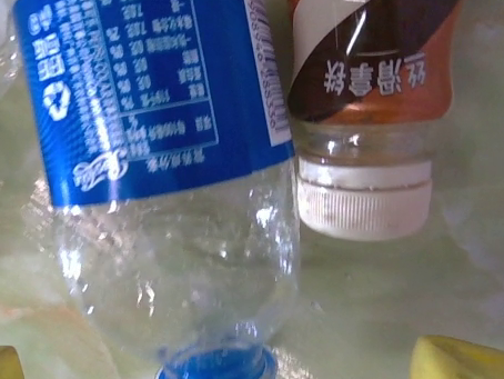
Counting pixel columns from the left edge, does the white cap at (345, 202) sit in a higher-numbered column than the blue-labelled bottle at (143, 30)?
yes
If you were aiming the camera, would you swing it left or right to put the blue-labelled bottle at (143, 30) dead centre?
left
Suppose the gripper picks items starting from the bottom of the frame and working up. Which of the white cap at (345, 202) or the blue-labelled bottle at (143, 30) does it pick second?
the blue-labelled bottle
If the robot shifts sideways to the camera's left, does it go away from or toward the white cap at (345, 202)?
away from
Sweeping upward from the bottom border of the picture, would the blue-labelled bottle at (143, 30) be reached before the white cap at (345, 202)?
no
